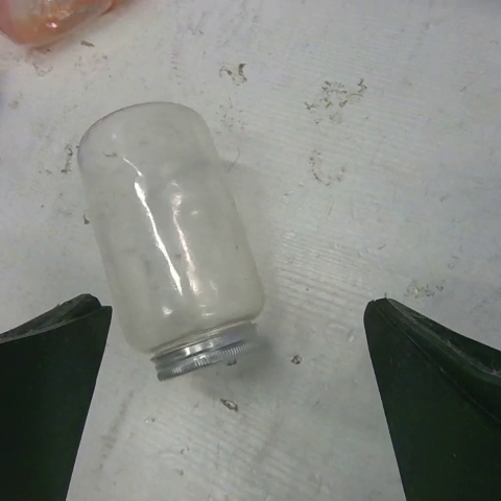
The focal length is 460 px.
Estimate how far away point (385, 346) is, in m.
0.133
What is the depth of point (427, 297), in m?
0.238
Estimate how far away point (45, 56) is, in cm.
34.3
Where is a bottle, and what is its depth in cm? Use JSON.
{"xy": [168, 230], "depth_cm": 21.5}
